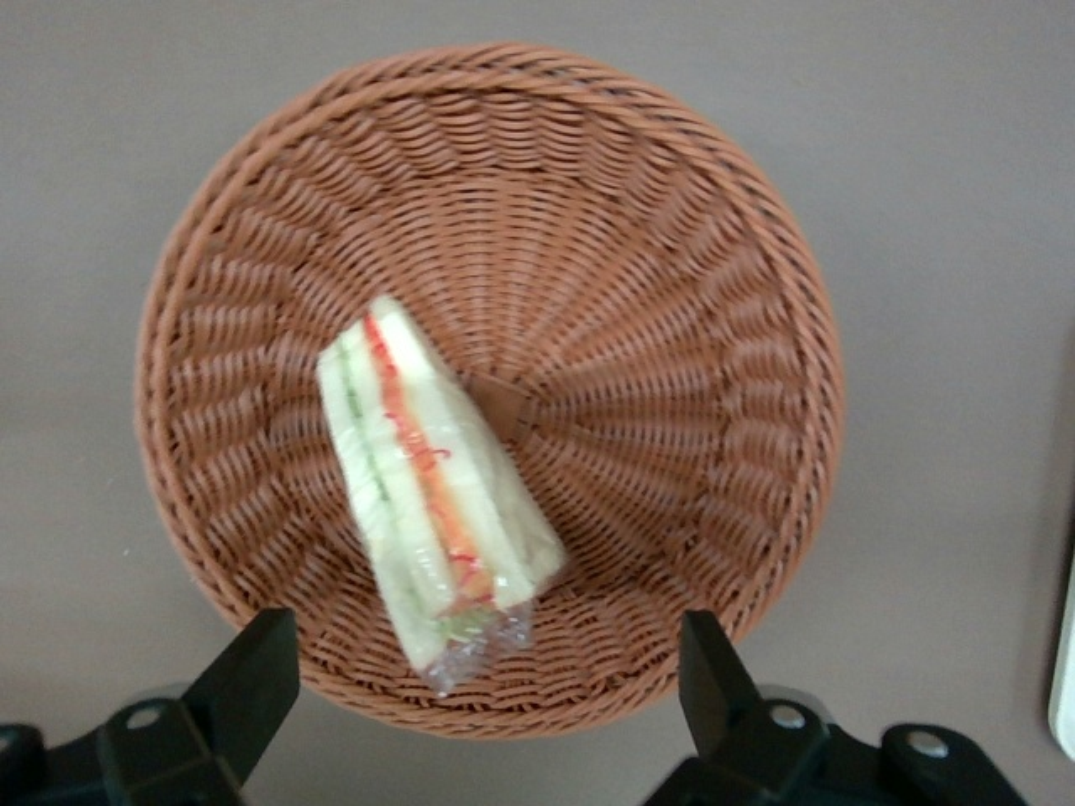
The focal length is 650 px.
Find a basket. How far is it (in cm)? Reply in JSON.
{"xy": [672, 303], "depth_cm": 30.0}
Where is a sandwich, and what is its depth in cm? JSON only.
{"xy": [434, 501], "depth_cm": 22.9}
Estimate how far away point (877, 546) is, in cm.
33.8
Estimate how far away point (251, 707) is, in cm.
12.4
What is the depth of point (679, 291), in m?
0.300
